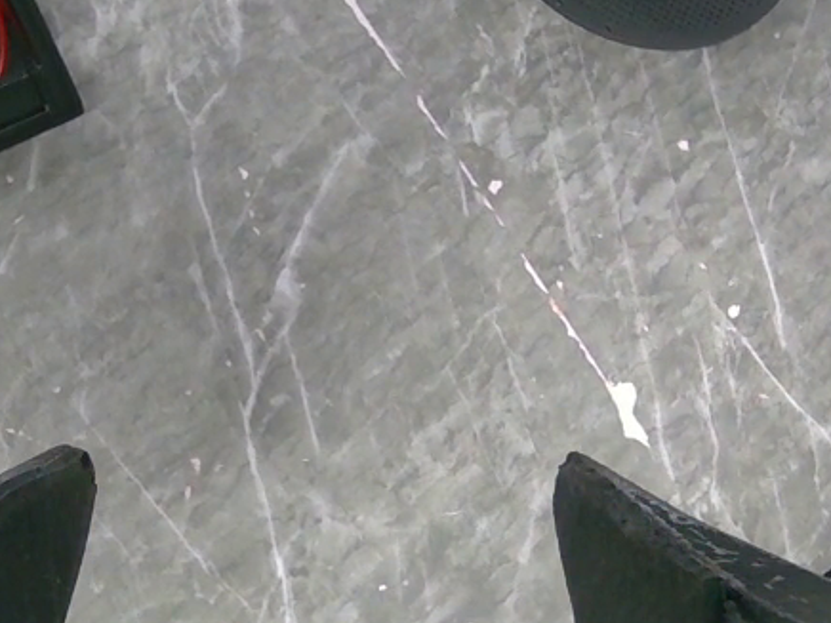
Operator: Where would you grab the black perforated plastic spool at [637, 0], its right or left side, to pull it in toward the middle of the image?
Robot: Left
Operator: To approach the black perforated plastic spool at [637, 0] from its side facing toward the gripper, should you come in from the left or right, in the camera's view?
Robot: Left
